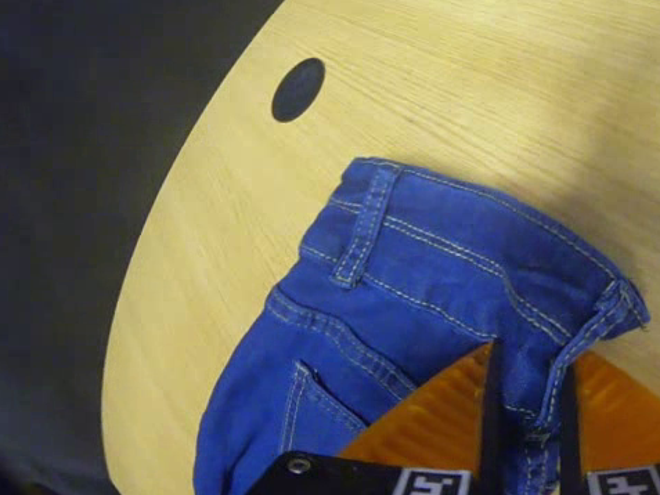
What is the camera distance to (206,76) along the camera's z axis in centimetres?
38.3

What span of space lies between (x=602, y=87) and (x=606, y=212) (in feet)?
0.210

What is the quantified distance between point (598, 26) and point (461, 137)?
0.298 ft

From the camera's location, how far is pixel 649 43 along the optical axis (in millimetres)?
132

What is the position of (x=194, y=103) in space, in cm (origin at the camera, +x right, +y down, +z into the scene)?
(-14.1, -14.2, 39.6)

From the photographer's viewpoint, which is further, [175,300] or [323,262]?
[175,300]

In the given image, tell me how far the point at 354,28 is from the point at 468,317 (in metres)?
0.234

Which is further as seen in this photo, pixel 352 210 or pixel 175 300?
pixel 175 300

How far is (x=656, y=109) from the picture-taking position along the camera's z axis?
0.421 ft

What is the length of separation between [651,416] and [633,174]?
10.3cm

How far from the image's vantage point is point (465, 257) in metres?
0.159

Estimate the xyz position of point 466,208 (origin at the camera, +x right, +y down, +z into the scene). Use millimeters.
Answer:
(52, -17, 163)

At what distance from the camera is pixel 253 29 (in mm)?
371

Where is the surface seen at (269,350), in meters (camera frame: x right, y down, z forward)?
(-0.033, 0.057, 0.215)

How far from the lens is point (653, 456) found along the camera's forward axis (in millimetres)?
71

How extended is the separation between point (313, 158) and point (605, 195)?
0.172m

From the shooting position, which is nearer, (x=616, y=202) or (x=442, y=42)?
(x=616, y=202)

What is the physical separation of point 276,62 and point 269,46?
0.034 metres

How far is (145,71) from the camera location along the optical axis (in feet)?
1.129

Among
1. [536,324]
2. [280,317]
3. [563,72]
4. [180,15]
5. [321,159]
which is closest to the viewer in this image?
[536,324]

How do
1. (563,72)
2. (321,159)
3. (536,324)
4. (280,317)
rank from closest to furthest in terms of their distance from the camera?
(536,324) < (563,72) < (280,317) < (321,159)

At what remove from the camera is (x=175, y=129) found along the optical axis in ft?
1.324

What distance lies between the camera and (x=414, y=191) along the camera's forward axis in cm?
18.1
